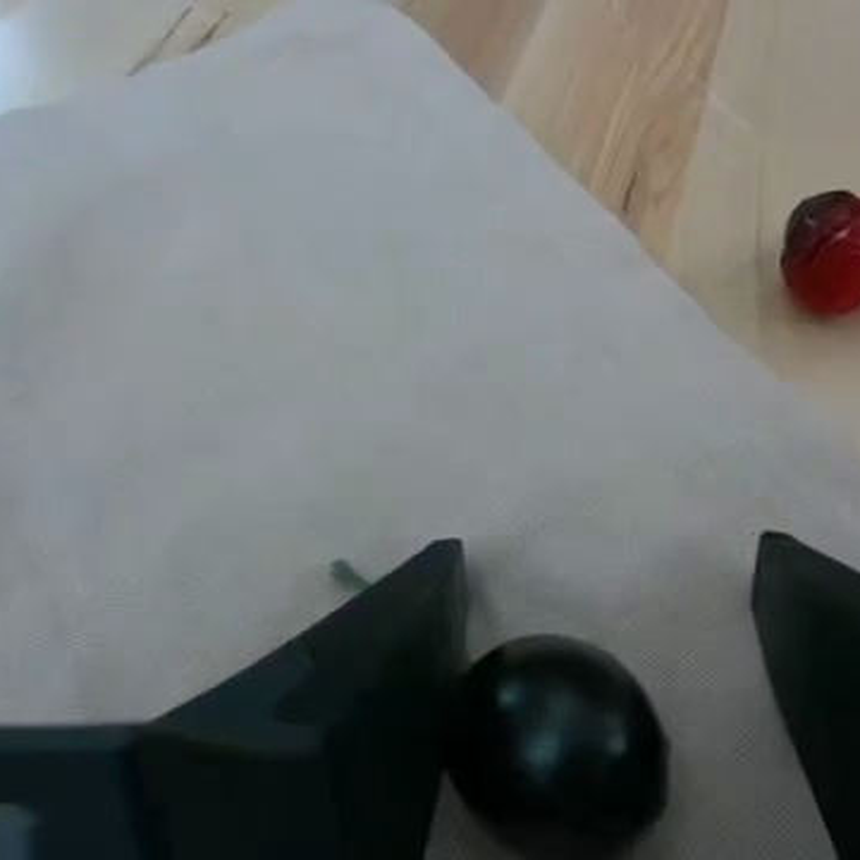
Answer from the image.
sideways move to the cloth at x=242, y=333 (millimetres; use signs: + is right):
-62
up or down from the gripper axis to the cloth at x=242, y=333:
up
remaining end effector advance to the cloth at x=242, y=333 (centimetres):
4
